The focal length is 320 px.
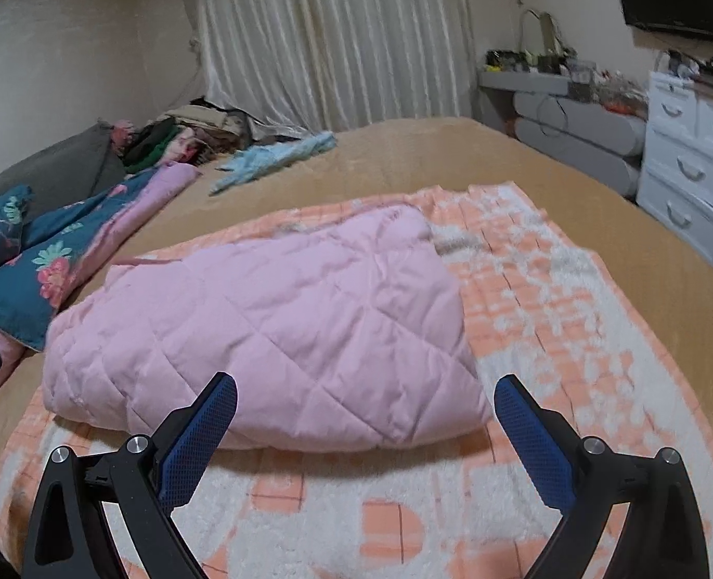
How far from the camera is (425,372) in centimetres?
21.5

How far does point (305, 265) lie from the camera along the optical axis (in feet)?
1.01

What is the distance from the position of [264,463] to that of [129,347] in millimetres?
172

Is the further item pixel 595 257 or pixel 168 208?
pixel 168 208

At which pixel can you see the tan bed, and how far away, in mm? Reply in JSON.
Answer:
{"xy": [629, 218], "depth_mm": 417}

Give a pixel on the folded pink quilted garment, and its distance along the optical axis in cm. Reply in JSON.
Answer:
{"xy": [264, 332], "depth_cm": 24.5}

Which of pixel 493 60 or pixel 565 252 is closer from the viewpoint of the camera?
pixel 565 252

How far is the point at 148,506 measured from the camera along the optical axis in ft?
0.14

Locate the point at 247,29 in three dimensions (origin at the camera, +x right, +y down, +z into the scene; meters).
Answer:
(-0.910, -2.108, 1.838)

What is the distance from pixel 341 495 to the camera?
0.699ft

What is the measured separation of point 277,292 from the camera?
0.914 feet

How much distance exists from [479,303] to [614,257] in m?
0.24

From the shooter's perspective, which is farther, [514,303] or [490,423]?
[514,303]

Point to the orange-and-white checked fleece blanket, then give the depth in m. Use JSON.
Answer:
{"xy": [551, 322], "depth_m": 0.294}

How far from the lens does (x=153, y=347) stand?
0.25 m

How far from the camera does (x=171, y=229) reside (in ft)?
2.73

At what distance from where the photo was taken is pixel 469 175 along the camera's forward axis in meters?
0.67

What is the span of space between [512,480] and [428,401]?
3.69 inches

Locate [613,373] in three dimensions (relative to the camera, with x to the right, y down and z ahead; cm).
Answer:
(24.5, 8.1, 22.4)

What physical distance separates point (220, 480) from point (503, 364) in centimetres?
28.3
